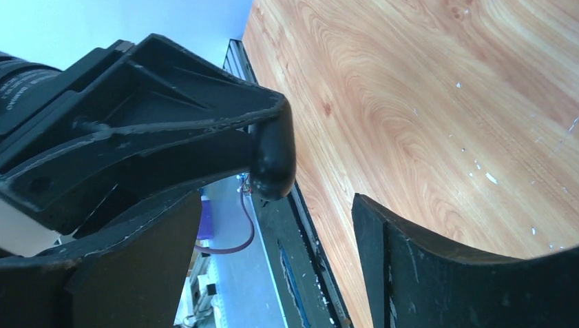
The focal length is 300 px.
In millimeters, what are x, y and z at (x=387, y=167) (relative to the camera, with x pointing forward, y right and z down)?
(275, 91, 4)

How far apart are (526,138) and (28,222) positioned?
27.9 cm

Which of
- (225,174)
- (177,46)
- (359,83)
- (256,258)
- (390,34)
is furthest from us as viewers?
(256,258)

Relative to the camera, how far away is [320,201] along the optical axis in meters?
0.372

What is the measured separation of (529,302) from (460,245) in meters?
0.033

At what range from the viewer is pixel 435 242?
8.0cm

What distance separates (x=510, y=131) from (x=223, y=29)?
629mm

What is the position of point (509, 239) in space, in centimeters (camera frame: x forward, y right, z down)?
(18.7, 13.9, 4.8)

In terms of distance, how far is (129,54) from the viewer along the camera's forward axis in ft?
0.478

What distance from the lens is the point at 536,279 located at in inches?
1.69

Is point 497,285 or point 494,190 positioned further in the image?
point 494,190

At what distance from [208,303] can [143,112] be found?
0.837 meters

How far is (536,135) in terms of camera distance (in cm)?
17.3

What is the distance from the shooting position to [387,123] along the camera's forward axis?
0.274 meters

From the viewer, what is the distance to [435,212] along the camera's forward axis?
0.231 meters

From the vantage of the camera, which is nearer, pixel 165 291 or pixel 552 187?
pixel 165 291

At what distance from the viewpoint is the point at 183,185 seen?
0.572ft

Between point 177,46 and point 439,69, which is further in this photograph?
point 439,69

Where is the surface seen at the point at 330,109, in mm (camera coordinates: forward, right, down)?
(352, 49, -65)

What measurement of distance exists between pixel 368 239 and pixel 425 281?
4.6 cm

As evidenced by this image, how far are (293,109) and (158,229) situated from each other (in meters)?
0.352

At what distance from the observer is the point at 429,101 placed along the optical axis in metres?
0.235

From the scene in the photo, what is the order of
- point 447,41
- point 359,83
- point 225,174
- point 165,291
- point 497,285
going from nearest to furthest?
point 497,285 < point 165,291 < point 225,174 < point 447,41 < point 359,83
